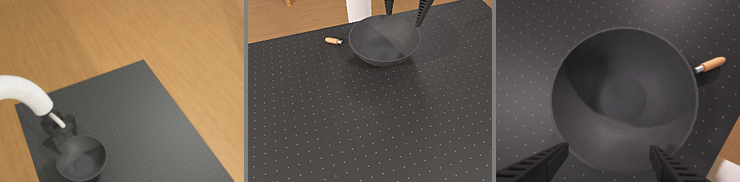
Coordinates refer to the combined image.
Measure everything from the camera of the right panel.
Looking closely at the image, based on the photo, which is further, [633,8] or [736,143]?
[736,143]

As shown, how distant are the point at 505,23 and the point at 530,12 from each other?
0.173 feet

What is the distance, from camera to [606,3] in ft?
0.83

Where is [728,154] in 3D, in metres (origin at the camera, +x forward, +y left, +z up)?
(0.837, -0.724, -0.417)

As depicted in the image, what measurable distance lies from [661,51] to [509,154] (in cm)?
28.3

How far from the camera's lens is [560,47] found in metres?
0.24

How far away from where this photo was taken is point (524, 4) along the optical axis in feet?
0.88

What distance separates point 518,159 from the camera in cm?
21.0

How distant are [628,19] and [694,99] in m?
0.18

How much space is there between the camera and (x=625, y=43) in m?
0.19

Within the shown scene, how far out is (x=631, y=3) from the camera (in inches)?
9.74

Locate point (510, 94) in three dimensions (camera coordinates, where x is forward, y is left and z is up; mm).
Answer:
(233, 188, -7)

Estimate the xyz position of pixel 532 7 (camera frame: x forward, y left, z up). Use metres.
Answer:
(0.265, 0.171, 0.167)

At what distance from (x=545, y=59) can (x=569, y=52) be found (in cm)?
9.6

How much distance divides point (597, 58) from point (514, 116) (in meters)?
0.17

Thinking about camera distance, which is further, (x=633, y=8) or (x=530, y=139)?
(x=633, y=8)

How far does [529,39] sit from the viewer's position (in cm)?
25.2

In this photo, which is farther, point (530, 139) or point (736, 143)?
point (736, 143)

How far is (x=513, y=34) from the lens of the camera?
257 mm

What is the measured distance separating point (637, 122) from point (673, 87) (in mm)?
73

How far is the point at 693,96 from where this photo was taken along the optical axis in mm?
151
